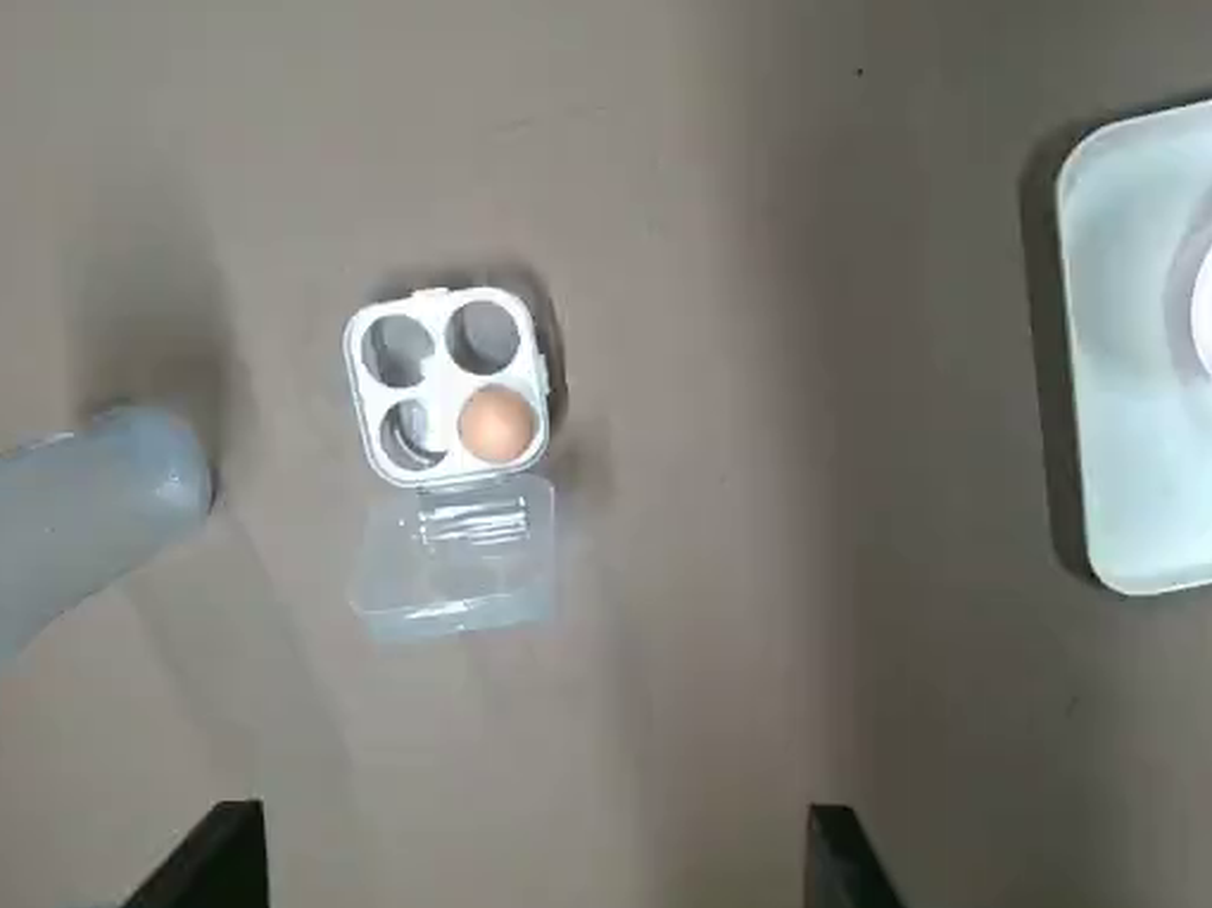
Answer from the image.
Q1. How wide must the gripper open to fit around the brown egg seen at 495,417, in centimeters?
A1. approx. 3.7cm

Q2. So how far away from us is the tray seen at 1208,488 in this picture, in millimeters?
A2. approx. 530mm

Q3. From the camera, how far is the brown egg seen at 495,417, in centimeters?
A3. approx. 48.3cm

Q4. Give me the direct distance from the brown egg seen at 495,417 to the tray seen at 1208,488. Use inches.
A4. approx. 16.2in

